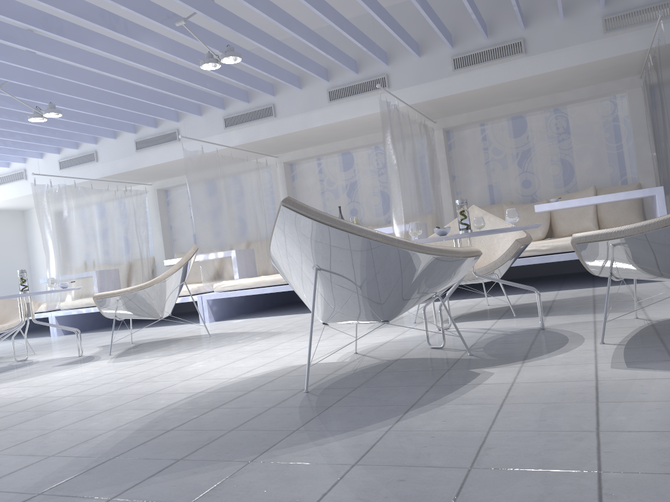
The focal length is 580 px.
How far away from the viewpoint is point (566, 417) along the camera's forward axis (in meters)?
1.53

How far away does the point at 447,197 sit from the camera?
698 centimetres

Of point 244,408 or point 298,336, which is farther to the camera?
point 298,336

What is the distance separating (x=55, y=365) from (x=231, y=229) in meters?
2.92

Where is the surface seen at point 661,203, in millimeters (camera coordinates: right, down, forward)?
(2814, -409, 5007)

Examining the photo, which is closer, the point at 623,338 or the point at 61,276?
the point at 623,338

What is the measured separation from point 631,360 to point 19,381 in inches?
132

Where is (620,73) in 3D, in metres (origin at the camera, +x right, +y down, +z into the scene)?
(2.93, -1.82, 5.94)

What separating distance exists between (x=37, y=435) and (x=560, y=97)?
610 cm

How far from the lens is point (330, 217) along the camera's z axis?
7.22 feet

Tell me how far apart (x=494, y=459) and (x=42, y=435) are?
1.63 metres

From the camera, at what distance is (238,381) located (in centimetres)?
262

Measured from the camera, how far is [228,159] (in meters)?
6.81

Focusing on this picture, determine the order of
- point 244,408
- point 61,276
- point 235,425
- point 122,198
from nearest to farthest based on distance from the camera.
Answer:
point 235,425
point 244,408
point 61,276
point 122,198

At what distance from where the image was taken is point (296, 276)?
2482 mm

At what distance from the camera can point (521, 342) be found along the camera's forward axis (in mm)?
2665

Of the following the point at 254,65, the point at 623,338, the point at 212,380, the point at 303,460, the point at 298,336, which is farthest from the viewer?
the point at 254,65

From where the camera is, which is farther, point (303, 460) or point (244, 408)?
point (244, 408)

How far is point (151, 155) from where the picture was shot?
7509mm

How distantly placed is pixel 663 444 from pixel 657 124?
15.8 ft

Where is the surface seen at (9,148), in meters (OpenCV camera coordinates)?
(-4.20, -1.33, 7.48)

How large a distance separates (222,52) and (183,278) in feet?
6.06

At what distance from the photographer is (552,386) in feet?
6.06
